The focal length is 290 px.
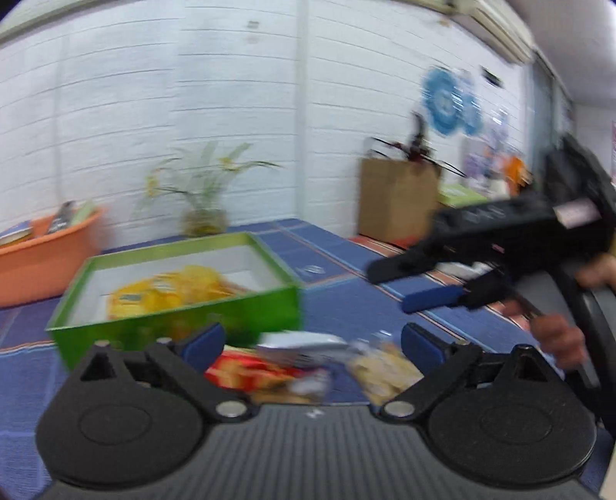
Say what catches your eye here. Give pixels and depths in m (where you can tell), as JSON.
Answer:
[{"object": "blue woven tablecloth", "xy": [346, 300], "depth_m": 0.399}, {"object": "orange plastic tub", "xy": [46, 261]}, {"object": "brown paper bag", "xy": [397, 195], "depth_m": 0.807}]

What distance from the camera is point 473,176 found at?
125.0 centimetres

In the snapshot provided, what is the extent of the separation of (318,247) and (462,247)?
452 mm

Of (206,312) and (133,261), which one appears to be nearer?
(206,312)

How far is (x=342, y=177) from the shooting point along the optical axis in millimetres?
871

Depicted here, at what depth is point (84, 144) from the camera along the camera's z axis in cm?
46.8

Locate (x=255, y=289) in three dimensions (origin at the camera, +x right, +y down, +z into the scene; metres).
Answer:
(-0.091, 0.050, 0.417)

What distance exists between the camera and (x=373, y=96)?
826 millimetres

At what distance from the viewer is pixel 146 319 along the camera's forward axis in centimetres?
23.0

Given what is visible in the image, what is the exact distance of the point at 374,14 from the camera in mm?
708

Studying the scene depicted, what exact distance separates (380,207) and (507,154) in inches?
48.16

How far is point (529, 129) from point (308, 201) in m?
1.813

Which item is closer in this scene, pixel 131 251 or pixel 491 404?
pixel 491 404

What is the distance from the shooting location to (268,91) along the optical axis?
0.664 metres

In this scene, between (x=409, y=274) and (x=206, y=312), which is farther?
(x=206, y=312)

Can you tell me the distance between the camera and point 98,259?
35.1 cm

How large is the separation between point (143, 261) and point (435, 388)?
44.4 centimetres

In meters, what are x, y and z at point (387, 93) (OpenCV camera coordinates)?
(0.240, -0.555, 0.848)
